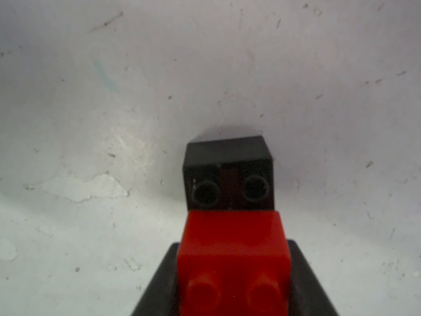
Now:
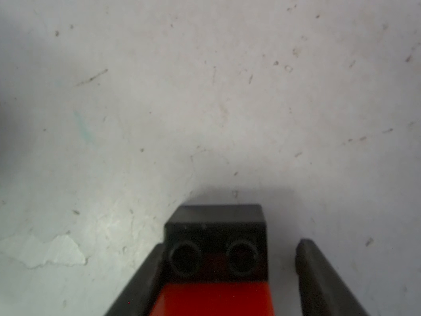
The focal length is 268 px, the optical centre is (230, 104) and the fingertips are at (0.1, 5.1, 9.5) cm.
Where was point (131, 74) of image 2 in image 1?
[150, 18]
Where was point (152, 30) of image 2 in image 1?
out of view
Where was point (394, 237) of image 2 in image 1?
[389, 159]
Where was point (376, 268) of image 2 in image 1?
[372, 182]
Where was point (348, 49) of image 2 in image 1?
out of view
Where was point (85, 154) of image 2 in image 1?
[111, 103]
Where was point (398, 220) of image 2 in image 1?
[395, 147]
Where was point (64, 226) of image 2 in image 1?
[102, 168]
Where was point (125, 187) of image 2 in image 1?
[157, 132]
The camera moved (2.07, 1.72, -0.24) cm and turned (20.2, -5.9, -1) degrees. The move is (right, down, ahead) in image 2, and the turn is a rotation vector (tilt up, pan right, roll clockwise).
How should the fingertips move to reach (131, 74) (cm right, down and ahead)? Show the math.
Match in image 1: (150, 18)
Lens distortion: small
Without the rotation = (150, 18) rotated by (-20.2, 5.9, 1) degrees = (183, 115)
Disparity in x = 183 − 131 = 52 px
Pixels from centre = 183 − 230 = -47 px
Depth = (focal length × move right − pixels from centre × move ahead) / disparity = (268 × 2.07 − (-47) × (-0.24)) / 52 = (554.76 − 11.28) / 52 = 543.48 / 52 = 10.5 cm
Right of the camera = (x − centre x) × depth / focal length = (131 − 230) × 10.5 / 268 = -3.9 cm
Down from the camera = (y − centre y) × depth / focal length = (74 − 104) × 10.5 / 268 = -1.2 cm
From the fingertips = (right, down, depth) − fingertips = (-3.9, -1.2, 10.5) − (0.1, 5.1, 9.5) = (-4.0, -6.3, 1.0) cm
If I closed now, would that point be between the fingertips? no
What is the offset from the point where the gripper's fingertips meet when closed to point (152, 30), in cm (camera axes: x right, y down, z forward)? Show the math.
Match in image 1: out of view, so can't triangulate
Depth by eye ≈ 10.6 cm
Right of the camera ≈ -3.1 cm
Down from the camera ≈ -2.7 cm
From the fingertips = (right, down, depth) − fingertips = (-3.1, -2.7, 10.6) − (0.1, 5.1, 9.5) = (-3.2, -7.8, 1.1) cm
If I closed now, would that point be between the fingertips? no
